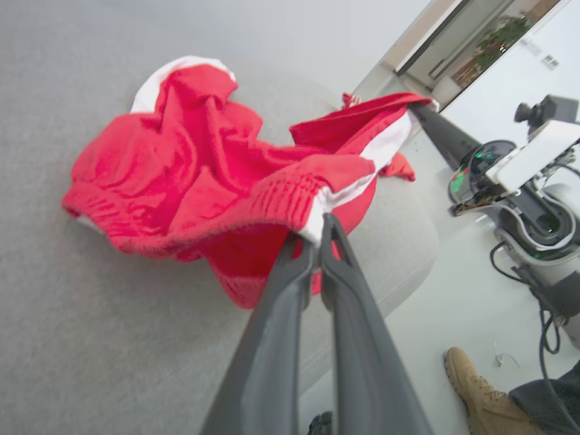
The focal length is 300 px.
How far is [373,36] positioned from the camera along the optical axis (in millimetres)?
993

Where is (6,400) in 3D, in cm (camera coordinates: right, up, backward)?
(-13.4, -8.7, -13.9)

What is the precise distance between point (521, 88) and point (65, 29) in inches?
150.03

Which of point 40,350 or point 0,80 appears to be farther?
point 0,80

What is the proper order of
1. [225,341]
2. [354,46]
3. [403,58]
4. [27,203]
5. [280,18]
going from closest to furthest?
[27,203]
[225,341]
[280,18]
[354,46]
[403,58]

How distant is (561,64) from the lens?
253.0 cm

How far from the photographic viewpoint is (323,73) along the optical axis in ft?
3.388

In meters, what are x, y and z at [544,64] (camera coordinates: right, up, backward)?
(2.518, 1.519, -2.633)

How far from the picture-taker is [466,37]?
3.431 m

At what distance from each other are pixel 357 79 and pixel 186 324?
3.843 feet

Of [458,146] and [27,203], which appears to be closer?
[27,203]

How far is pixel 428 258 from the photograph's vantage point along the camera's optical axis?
0.503m

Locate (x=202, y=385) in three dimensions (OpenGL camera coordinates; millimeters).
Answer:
(-57, -111, -198)

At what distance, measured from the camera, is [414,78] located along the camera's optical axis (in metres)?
3.897

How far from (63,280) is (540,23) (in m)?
4.112

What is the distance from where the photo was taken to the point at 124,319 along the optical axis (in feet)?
0.603

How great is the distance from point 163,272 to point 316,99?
46.5 centimetres

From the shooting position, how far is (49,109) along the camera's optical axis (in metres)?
0.214

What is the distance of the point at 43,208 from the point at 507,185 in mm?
317

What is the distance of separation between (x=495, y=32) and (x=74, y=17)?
14.498 ft

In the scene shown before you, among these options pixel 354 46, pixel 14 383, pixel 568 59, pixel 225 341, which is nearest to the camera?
pixel 14 383

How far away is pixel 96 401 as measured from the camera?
0.529 ft

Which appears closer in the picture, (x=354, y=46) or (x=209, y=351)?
(x=209, y=351)
